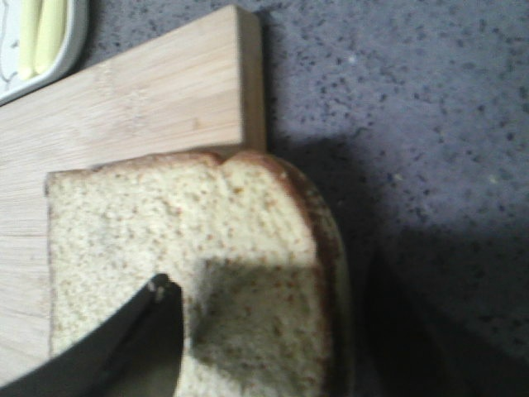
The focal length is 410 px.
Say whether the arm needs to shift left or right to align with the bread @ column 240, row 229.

left

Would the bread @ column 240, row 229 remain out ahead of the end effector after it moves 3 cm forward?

No.

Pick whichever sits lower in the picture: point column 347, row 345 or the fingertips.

Point column 347, row 345.

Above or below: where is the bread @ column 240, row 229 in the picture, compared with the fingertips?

Above.

